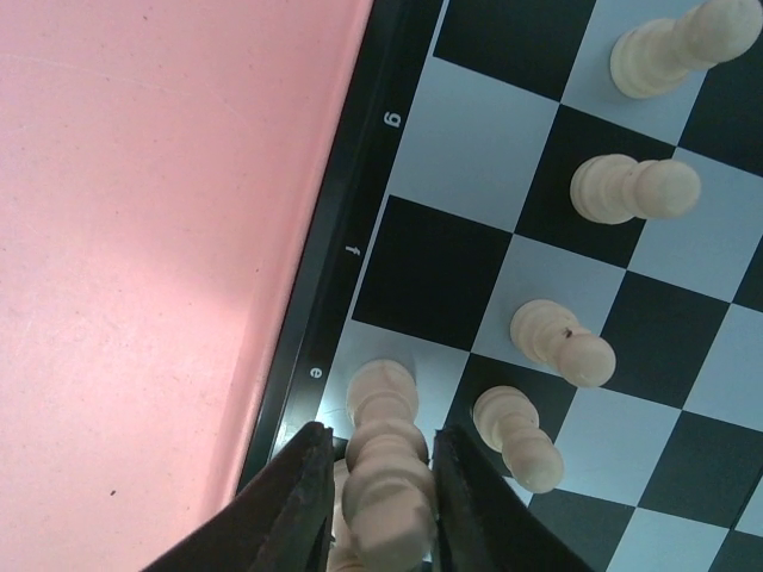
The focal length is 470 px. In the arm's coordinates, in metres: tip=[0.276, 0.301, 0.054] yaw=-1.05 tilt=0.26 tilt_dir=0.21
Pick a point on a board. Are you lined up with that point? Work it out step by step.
Board: pixel (461, 229)
Where the gripper would land: (387, 450)
Error right in the image ≈ 0.019 m
Error up in the image ≈ 0.043 m
Image right, in the arm's axes = (cos(yaw), sin(yaw)) = (cos(-1.05), sin(-1.05)) = (0.498, -0.867)
Image up, in the arm's axes = (-sin(yaw), cos(yaw)) = (0.867, 0.498)
Move = error right × image right + error up × image up = 0.019 × (0.498, -0.867) + 0.043 × (0.867, 0.498) = (0.047, 0.005) m
New position = tip + move = (0.276, 0.301) + (0.047, 0.005) = (0.323, 0.306) m
Distance to move = √(0.047² + 0.005²) = 0.047 m
Lined up (within 0.02 m)? 0.047 ≥ 0.02, so no
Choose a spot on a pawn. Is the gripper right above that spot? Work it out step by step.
Pawn: pixel (615, 190)
Where the gripper would land: (387, 450)
Error right in the image ≈ 0.050 m
Error up in the image ≈ 0.052 m
Image right, in the arm's axes = (cos(yaw), sin(yaw)) = (cos(-1.05), sin(-1.05)) = (0.498, -0.867)
Image up, in the arm's axes = (-sin(yaw), cos(yaw)) = (0.867, 0.498)
Move = error right × image right + error up × image up = 0.050 × (0.498, -0.867) + 0.052 × (0.867, 0.498) = (0.070, -0.017) m
New position = tip + move = (0.276, 0.301) + (0.070, -0.017) = (0.346, 0.284) m
Distance to move = √(0.070² + (-0.017)²) = 0.072 m
Lined up (within 0.02 m)? 0.072 ≥ 0.02, so no
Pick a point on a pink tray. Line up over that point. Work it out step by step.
Pink tray: pixel (168, 125)
Where the gripper would land: (387, 450)
Error right in the image ≈ -0.052 m
Error up in the image ≈ 0.068 m
Image right, in the arm's axes = (cos(yaw), sin(yaw)) = (cos(-1.05), sin(-1.05)) = (0.498, -0.867)
Image up, in the arm's axes = (-sin(yaw), cos(yaw)) = (0.867, 0.498)
Move = error right × image right + error up × image up = -0.052 × (0.498, -0.867) + 0.068 × (0.867, 0.498) = (0.033, 0.079) m
New position = tip + move = (0.276, 0.301) + (0.033, 0.079) = (0.309, 0.380) m
Distance to move = √(0.033² + 0.079²) = 0.086 m
Lined up already (within 0.02 m)? 0.086 ≥ 0.02, so no
